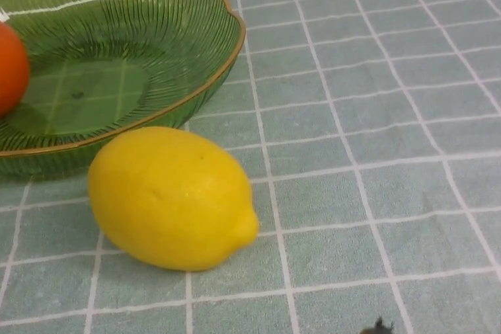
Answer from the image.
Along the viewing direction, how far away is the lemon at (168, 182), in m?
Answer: about 0.262 m
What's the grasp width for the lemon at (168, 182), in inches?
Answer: about 3.0 in
